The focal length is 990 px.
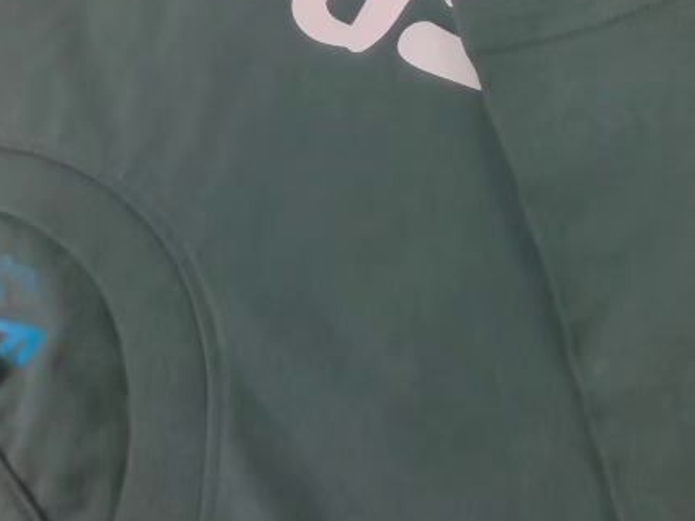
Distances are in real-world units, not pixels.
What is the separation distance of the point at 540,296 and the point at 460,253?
0.023m

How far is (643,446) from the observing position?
224 millimetres

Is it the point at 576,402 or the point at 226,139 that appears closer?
the point at 576,402

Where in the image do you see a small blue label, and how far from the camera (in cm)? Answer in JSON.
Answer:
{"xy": [25, 340], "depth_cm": 27.1}

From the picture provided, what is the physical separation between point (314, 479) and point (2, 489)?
0.082 meters

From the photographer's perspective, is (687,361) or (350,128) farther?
(350,128)

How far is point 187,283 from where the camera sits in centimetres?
26.5

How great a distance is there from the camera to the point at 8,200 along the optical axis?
0.935 feet

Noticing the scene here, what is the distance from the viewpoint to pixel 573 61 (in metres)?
0.261

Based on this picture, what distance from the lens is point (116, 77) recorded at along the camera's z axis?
0.293m

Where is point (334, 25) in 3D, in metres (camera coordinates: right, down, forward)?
(-0.004, -0.067, 0.283)

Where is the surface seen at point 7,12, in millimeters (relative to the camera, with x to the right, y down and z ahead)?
(-103, -76, 310)

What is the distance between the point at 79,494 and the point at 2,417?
3.1 cm

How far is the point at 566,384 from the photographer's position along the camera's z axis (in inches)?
9.23

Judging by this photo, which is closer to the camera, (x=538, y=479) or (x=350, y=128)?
(x=538, y=479)

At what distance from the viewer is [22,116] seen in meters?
0.295

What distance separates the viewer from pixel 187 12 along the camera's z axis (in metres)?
0.296

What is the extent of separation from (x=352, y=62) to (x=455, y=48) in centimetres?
2.9
